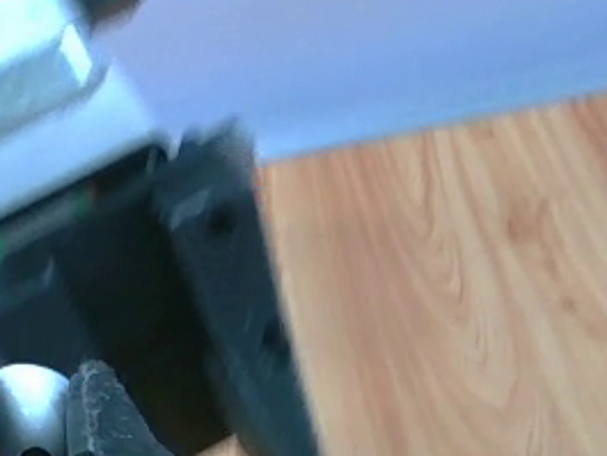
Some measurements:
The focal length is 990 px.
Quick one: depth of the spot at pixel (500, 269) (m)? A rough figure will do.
0.71 m
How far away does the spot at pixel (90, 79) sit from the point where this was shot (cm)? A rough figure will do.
18 cm
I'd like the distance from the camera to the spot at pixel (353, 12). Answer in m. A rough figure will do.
0.79 m
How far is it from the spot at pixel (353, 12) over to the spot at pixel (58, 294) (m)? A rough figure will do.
0.62 m
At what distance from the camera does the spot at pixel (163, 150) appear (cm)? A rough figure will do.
23 cm
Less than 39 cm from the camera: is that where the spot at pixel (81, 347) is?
yes
